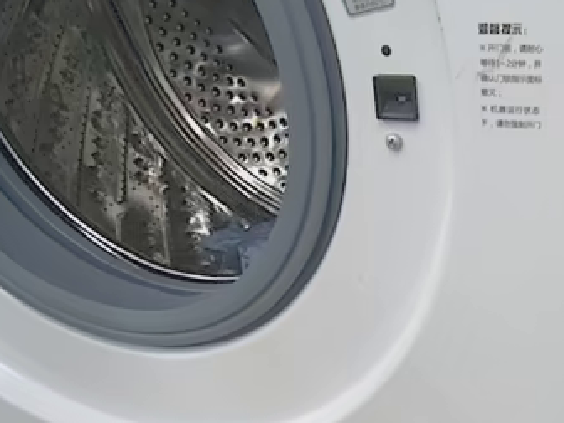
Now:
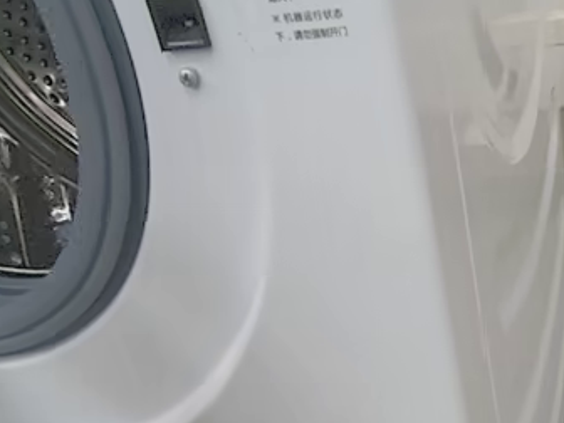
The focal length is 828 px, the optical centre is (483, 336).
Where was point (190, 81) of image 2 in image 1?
[394, 144]
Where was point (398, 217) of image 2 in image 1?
[552, 277]
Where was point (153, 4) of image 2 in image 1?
[377, 80]
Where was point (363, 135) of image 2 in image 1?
[536, 207]
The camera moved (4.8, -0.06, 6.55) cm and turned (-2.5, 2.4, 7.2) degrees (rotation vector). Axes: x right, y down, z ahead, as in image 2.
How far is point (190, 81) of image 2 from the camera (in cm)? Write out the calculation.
Same point in image 1: (394, 144)
Lens distortion: small
With the camera's turn undone = (394, 144) rotated by (2.5, -2.4, -7.2) degrees = (332, 119)
Disparity in x = 332 - 190 = 142 px
Pixels from centre = 332 - 483 = -151 px
Depth = (focal length * move right - pixels from centre * move ahead) / disparity = (828 * 4.8 - (-151) * 6.55) / 142 = (3974.4 - (-989.05)) / 142 = 4963.45 / 142 = 35.0 cm
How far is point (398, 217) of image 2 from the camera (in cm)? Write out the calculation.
Same point in image 1: (552, 277)
Lens distortion: small
With the camera's turn undone = (552, 277) rotated by (2.5, -2.4, -7.2) degrees = (507, 235)
Disparity in x = 507 - 398 = 109 px
Pixels from centre = 507 - 483 = 24 px
Depth = (focal length * move right - pixels from centre * move ahead) / disparity = (828 * 4.8 - 24 * 6.55) / 109 = (3974.4 - 157.2) / 109 = 3817.2 / 109 = 35.0 cm
